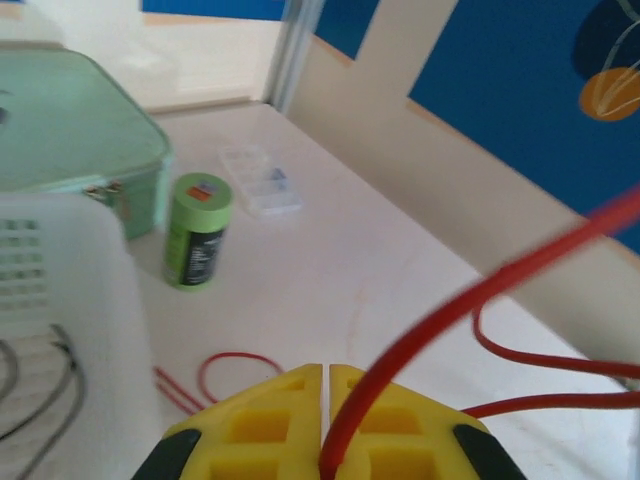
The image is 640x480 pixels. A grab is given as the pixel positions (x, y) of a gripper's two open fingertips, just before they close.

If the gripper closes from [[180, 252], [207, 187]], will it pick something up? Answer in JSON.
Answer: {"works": true}

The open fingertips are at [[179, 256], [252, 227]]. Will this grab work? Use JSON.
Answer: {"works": false, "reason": "slips"}

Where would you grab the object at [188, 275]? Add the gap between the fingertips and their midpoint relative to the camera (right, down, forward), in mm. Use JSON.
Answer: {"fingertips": [[156, 209], [239, 225]], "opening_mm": 71, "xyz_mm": [-105, -19, 341]}

